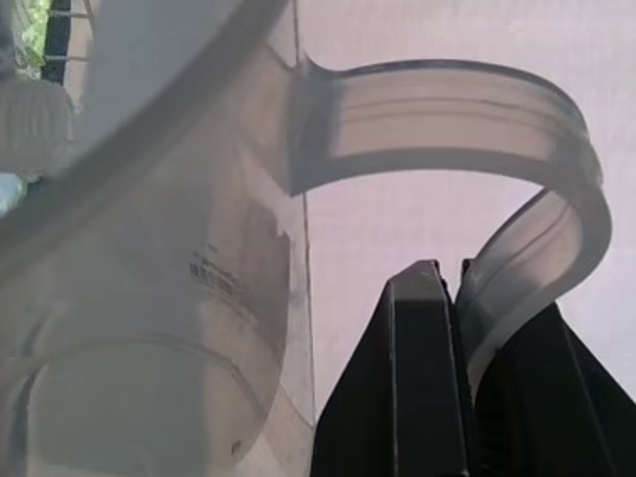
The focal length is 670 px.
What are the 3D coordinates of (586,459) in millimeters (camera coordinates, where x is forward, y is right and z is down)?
(63, 25, 21)

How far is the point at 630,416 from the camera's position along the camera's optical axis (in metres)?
0.072

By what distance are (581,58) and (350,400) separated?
1.115 ft

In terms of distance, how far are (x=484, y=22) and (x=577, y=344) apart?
12.86 inches

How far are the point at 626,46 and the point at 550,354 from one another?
1.116 ft

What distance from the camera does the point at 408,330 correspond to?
7.3 cm

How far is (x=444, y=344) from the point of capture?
0.071m

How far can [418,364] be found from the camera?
0.228ft

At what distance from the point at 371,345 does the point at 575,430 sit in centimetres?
2.3

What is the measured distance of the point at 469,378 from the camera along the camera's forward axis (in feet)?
0.230

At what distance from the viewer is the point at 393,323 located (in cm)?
7.5

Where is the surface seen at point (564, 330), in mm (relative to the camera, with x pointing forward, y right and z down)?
(73, 27, 10)

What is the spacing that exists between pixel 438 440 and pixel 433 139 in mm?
32

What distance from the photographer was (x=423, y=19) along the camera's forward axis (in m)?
0.370

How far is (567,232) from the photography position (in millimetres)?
73

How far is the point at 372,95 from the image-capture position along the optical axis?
0.074 metres

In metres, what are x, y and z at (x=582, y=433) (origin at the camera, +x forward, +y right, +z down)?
(0.065, 0.026, 0.019)
